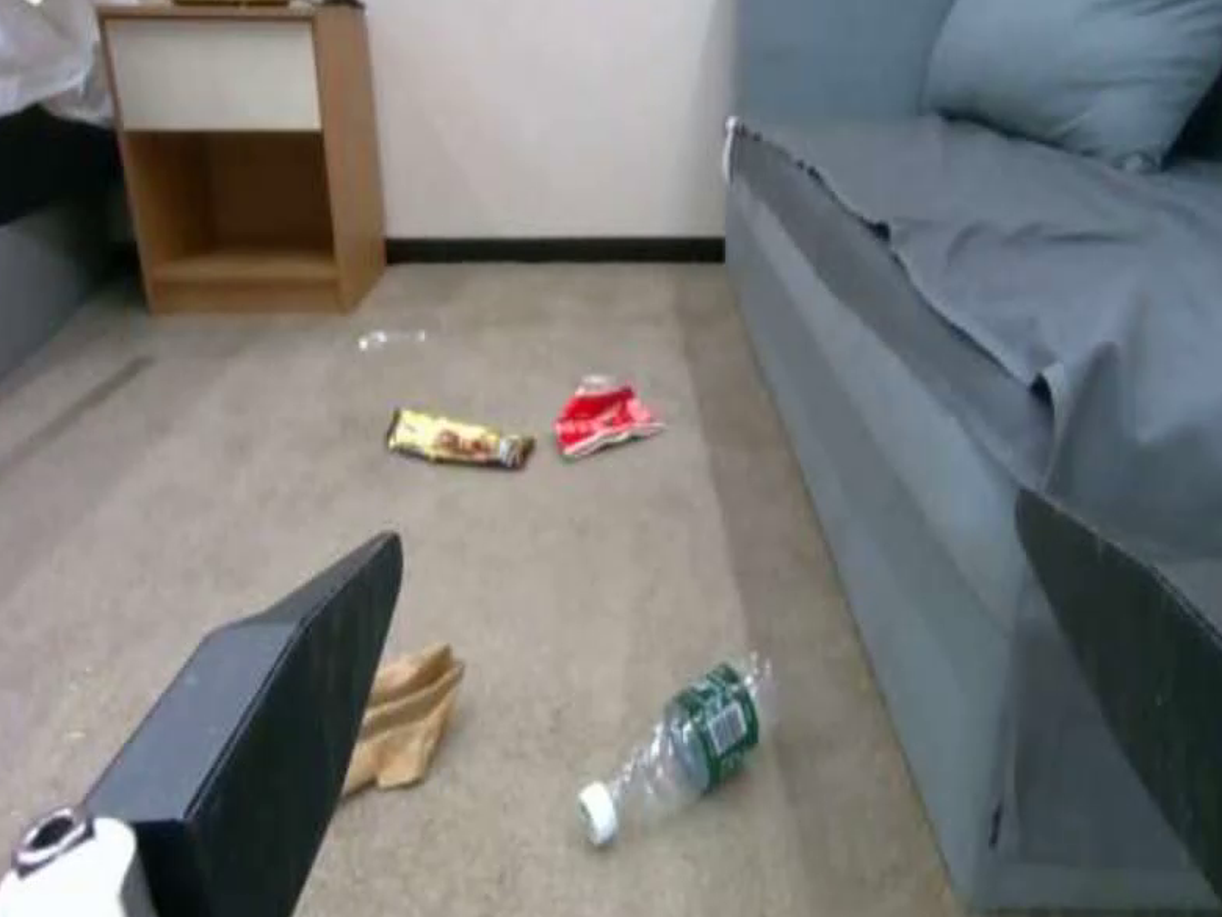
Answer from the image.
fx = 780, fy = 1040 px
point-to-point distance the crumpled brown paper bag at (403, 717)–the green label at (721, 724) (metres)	0.261
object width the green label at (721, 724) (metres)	0.052
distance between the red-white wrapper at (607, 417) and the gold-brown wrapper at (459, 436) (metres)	0.211
